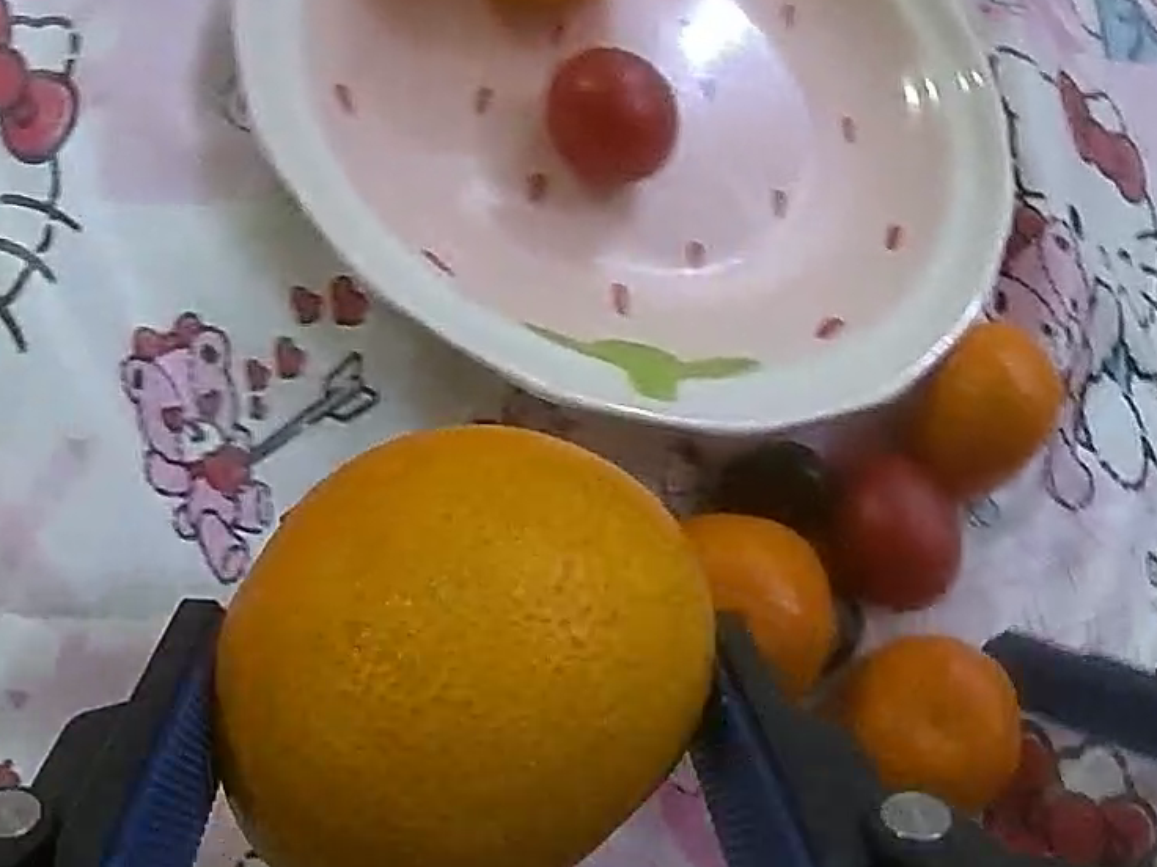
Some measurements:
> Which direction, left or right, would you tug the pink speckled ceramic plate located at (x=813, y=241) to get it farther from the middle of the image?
right
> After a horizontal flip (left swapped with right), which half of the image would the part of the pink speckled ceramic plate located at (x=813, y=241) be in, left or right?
left
